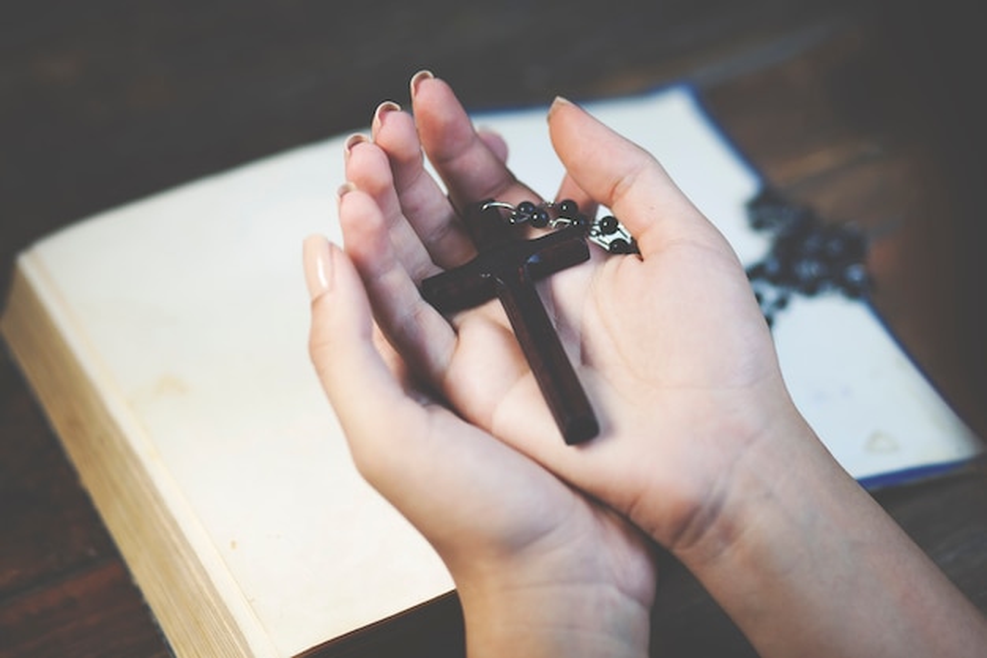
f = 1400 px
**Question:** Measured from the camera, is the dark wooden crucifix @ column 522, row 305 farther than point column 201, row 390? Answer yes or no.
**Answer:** no

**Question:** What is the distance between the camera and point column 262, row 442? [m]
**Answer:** 0.48 metres

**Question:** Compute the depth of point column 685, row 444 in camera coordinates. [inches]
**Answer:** 16 inches

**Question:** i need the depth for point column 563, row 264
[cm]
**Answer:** 44 centimetres

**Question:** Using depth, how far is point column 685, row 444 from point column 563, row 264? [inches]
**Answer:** 3 inches

